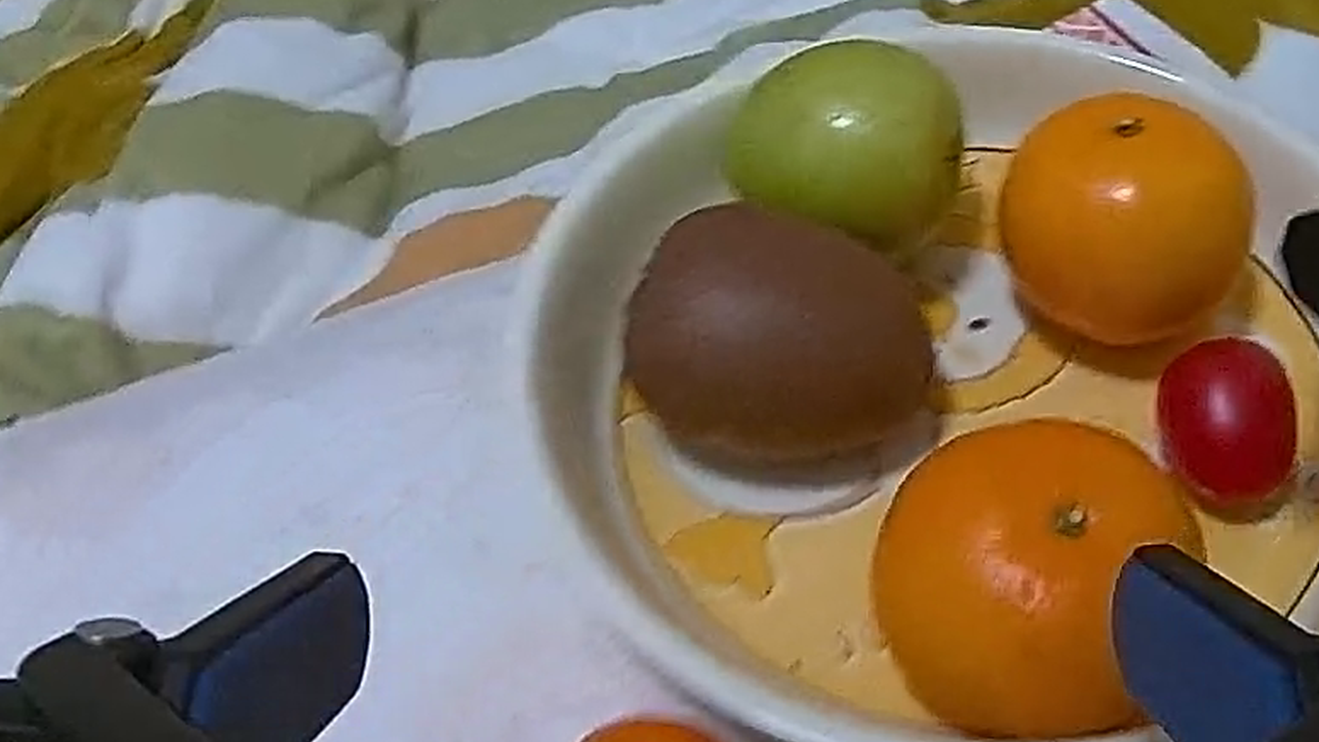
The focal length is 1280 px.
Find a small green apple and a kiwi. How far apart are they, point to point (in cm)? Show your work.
Small green apple: at (846, 142), depth: about 27.6 cm
Kiwi: at (773, 341), depth: about 24.9 cm
Offset across the image: about 4.5 cm
Depth offset = 27.6 - 24.9 = 2.7 cm
Total distance = sqrt(offset across the image^2 + depth offset^2) = sqrt(4.5^2 + 2.7^2) = 5.2 cm
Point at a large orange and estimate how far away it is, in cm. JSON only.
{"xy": [1025, 579], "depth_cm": 19.8}
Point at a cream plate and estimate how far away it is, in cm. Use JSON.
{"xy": [574, 286], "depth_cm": 27.5}
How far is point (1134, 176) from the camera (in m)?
0.260
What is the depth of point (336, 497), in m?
0.271
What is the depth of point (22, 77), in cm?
71.1
